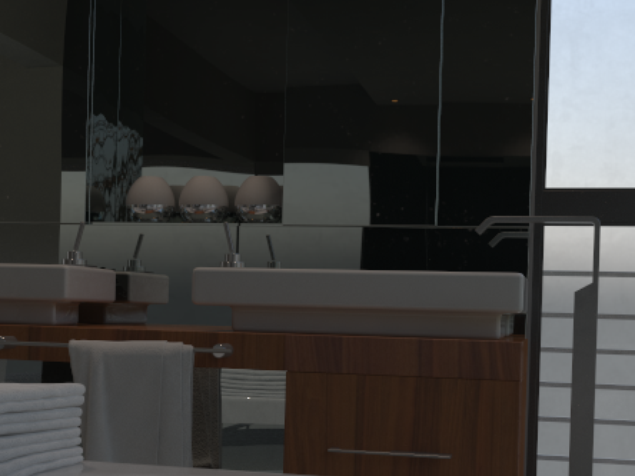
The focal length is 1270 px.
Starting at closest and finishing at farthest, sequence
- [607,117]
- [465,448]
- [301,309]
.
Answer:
[465,448] < [301,309] < [607,117]

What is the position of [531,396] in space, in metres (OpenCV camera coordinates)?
(0.53, 0.40, 3.20)

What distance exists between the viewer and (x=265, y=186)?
3.39 metres

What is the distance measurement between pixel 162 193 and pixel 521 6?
104cm

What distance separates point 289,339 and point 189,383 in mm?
245

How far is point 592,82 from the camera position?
223 inches

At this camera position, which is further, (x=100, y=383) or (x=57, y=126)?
(x=57, y=126)

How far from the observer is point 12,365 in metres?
3.00

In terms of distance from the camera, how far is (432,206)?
128 inches

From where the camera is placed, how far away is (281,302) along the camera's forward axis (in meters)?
2.90

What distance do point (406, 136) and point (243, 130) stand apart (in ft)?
1.78

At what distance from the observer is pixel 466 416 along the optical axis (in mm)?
2748

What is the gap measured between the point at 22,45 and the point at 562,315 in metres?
6.05

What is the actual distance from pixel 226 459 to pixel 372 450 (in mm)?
349

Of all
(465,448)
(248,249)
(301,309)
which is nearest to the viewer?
(465,448)

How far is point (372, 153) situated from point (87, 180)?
78cm

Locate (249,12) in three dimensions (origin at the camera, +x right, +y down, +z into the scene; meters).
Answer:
(-0.19, -0.63, 3.61)

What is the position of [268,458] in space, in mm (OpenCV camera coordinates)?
(-112, 503, 2874)

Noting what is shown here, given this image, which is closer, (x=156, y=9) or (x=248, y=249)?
(x=248, y=249)

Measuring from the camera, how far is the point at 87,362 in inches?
111

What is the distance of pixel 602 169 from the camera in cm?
545

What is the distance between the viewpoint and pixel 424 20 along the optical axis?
327 cm

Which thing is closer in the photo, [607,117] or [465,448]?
[465,448]
